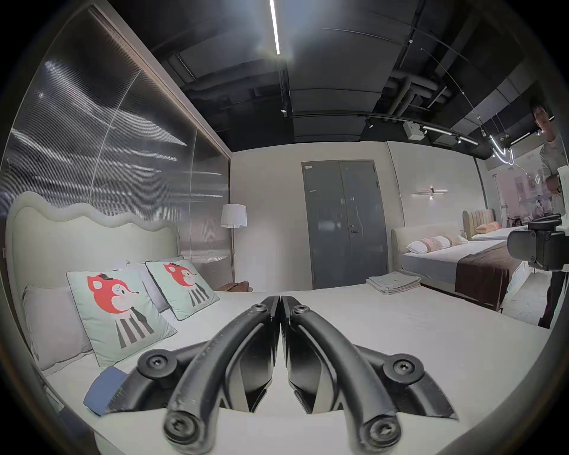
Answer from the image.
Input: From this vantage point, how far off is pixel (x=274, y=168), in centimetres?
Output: approximately 300.9 centimetres
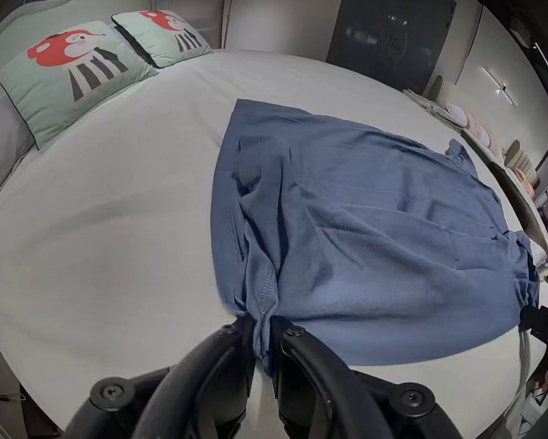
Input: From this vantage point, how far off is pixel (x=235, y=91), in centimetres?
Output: approximately 31.6 centimetres
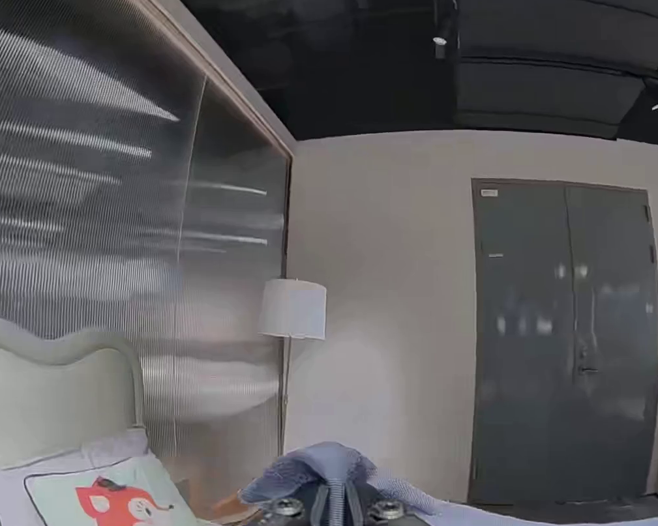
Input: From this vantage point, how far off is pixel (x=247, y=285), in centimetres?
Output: approximately 223.2 centimetres
